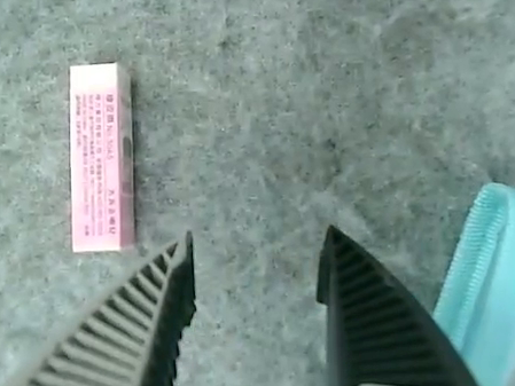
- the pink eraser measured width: 19 millimetres
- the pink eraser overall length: 60 millimetres
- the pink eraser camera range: 166 millimetres
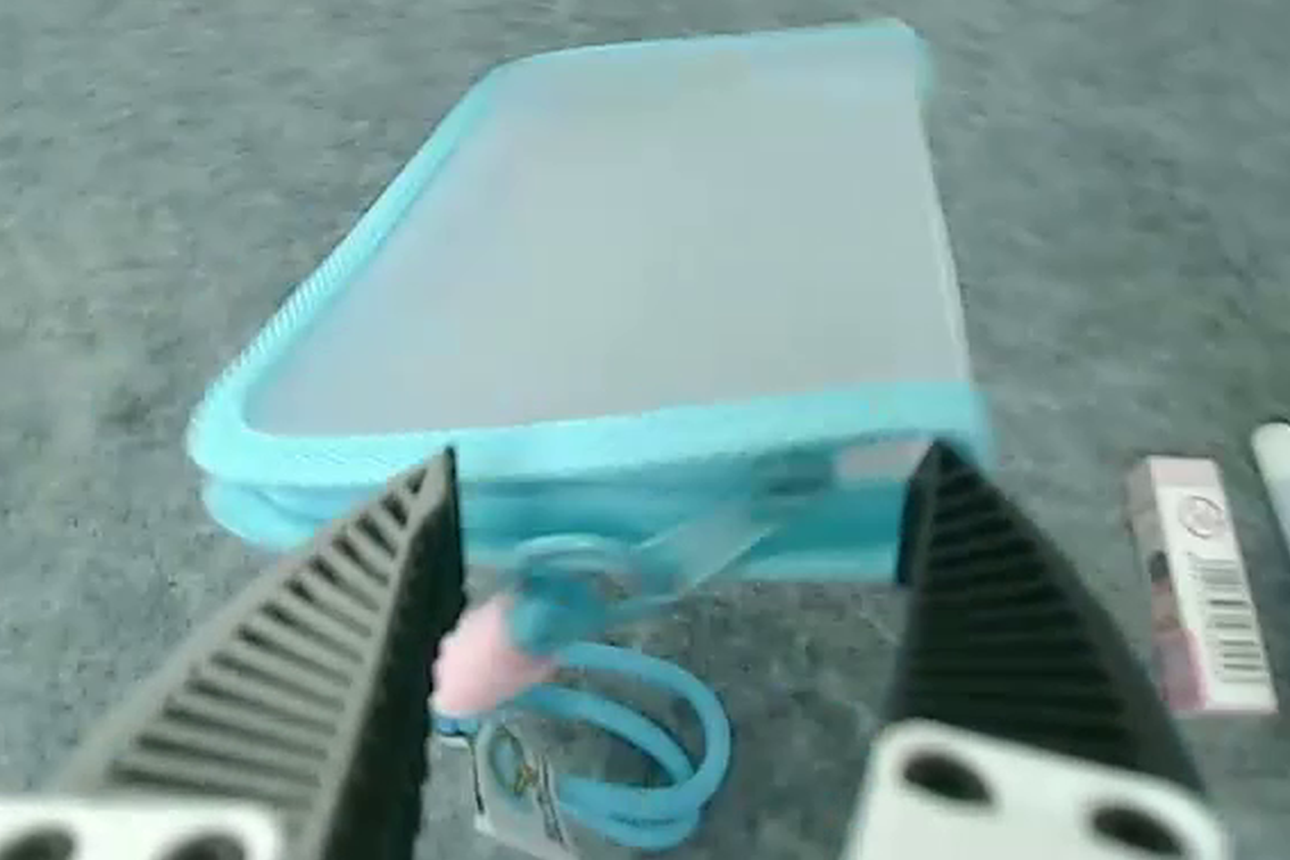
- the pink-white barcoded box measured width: 23 millimetres
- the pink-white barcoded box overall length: 57 millimetres
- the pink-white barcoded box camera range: 233 millimetres
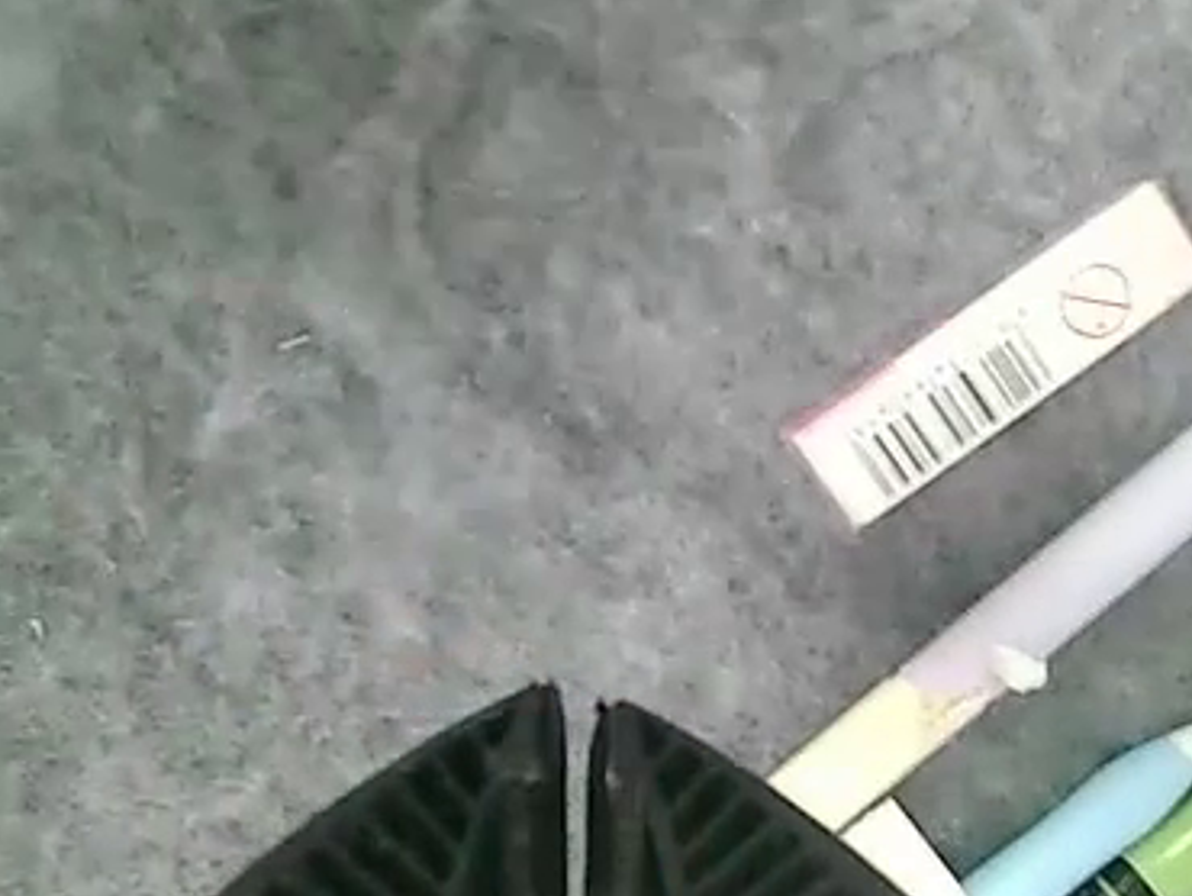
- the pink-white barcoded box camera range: 195 millimetres
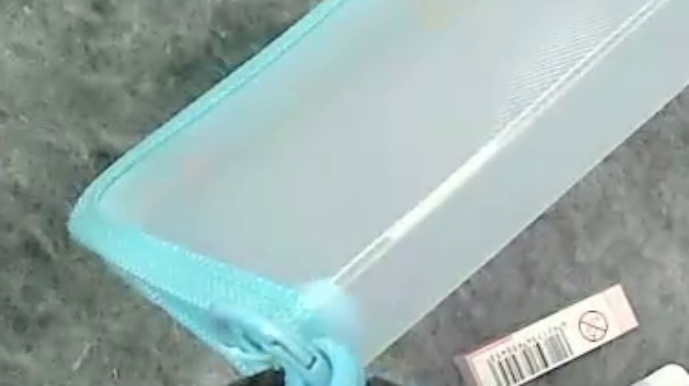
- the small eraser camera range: 266 millimetres
